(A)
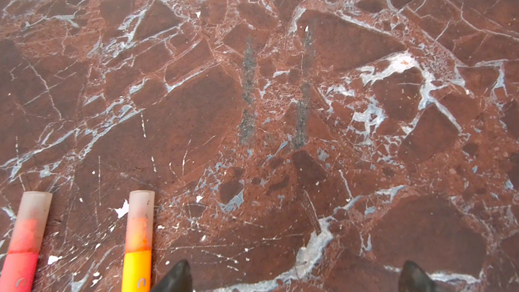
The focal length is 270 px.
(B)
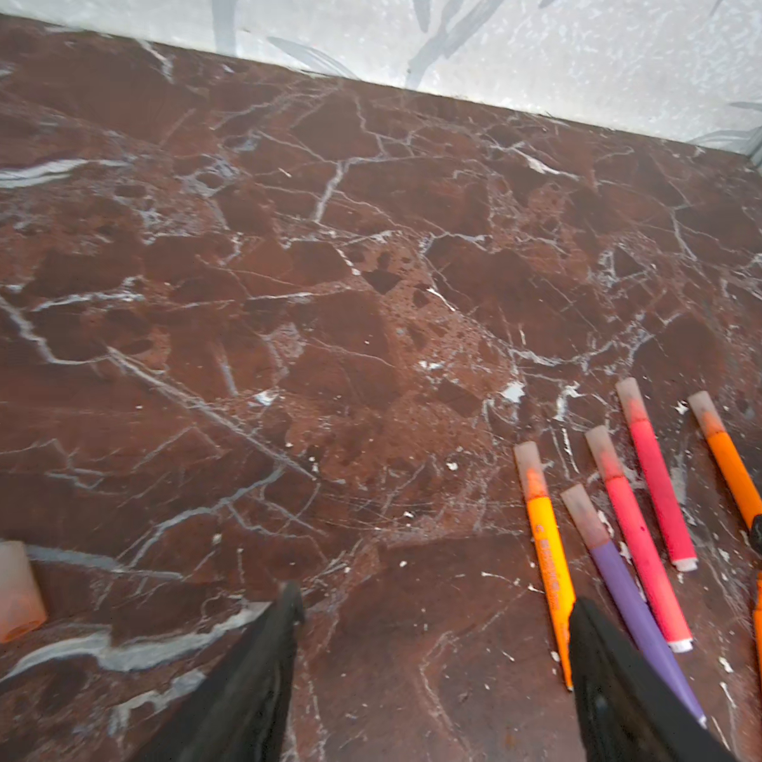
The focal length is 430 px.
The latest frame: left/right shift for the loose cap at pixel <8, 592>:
17.7 cm to the left
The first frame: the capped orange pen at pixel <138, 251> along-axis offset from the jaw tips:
5.4 cm
